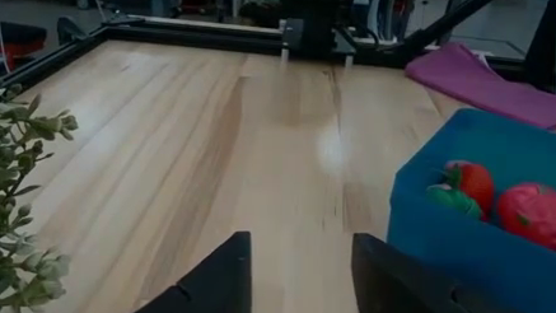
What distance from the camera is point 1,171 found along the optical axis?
0.379ft

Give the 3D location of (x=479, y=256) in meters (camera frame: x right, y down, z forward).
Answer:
(0.120, 0.060, 0.246)

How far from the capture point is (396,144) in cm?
46.9

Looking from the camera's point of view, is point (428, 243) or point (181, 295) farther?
point (428, 243)

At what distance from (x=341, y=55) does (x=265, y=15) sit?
2820 mm

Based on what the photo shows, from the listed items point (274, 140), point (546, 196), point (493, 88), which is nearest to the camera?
point (546, 196)

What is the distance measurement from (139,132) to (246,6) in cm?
319.8

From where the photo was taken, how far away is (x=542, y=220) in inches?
10.03

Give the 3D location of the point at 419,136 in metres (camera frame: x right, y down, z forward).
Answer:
(0.167, -0.023, 0.495)

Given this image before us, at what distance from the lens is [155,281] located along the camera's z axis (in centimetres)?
26.2

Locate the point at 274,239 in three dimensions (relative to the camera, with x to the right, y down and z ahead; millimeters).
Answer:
(-3, 63, 309)

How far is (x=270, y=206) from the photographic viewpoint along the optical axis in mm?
344

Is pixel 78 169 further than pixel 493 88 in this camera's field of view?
No

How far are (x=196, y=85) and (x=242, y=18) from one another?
3076 mm

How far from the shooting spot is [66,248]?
0.915 feet

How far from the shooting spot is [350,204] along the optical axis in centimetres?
35.9

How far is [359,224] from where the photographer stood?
0.34 meters

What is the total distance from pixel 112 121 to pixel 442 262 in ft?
1.20

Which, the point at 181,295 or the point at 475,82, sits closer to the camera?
the point at 181,295

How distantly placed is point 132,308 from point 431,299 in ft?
0.72

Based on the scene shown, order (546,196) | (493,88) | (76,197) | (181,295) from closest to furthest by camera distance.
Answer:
(181,295), (546,196), (76,197), (493,88)

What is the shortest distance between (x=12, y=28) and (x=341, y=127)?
10.981 feet

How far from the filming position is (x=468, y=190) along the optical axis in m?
0.30
